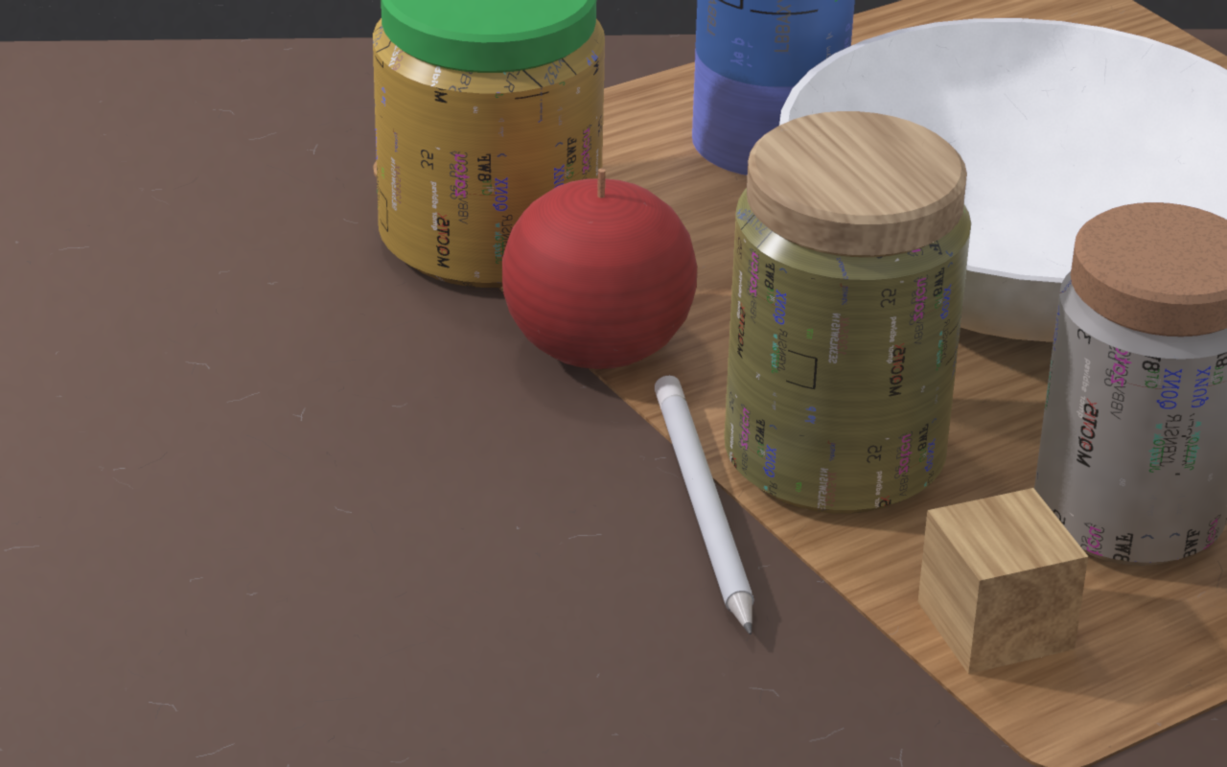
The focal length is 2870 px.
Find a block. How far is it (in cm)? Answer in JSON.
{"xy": [1002, 580], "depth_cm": 85.4}
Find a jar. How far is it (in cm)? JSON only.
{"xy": [1140, 386], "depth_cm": 87.2}
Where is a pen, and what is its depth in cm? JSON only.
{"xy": [706, 500], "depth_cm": 92.6}
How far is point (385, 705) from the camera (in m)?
0.856
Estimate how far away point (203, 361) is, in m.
1.003
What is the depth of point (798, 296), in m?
0.887
